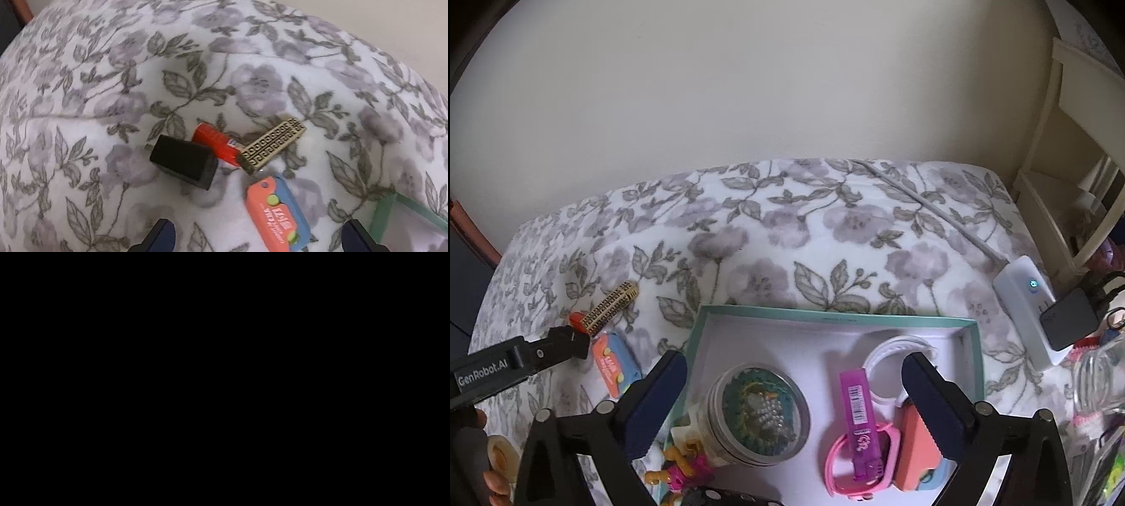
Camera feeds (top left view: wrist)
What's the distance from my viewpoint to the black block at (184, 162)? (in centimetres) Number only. 18
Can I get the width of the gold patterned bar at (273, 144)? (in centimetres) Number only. 2
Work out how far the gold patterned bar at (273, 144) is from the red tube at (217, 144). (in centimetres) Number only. 5
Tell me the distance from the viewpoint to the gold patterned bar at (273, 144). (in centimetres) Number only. 20
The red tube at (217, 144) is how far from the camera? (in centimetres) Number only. 20
